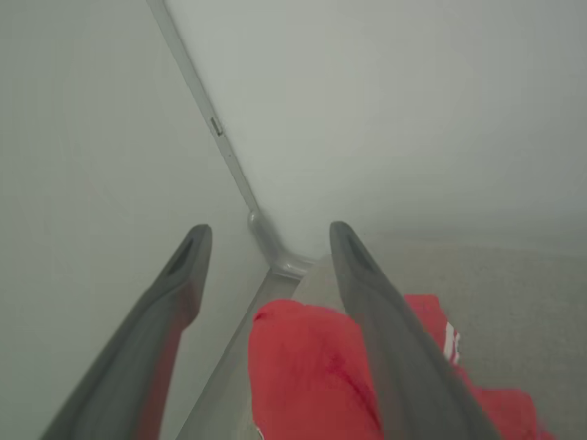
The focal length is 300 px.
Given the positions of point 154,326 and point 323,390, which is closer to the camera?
point 154,326

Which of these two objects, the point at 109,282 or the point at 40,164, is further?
the point at 109,282

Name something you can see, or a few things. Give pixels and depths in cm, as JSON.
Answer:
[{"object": "garment", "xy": [304, 367], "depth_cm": 20.8}, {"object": "grey strip", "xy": [218, 141], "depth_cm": 54.8}]

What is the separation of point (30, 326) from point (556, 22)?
665 mm

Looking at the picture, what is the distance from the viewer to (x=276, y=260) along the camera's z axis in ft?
2.392

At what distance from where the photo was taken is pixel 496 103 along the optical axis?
35.8 centimetres

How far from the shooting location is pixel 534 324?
271 millimetres

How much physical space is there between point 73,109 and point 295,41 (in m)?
0.309

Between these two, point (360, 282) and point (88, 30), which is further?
point (88, 30)

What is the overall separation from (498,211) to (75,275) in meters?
0.591

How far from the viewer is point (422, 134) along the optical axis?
1.393 ft

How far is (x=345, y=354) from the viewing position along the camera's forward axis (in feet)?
0.674

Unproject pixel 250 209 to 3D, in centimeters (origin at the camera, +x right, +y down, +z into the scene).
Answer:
(-9.4, -2.4, 64.1)

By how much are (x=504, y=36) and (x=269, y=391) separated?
0.416 metres

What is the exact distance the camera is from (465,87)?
0.363 metres

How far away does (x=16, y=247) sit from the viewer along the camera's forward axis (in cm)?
31.5

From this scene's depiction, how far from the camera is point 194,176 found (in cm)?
50.9

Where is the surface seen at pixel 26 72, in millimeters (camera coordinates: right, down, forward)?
(-301, -167, 308)
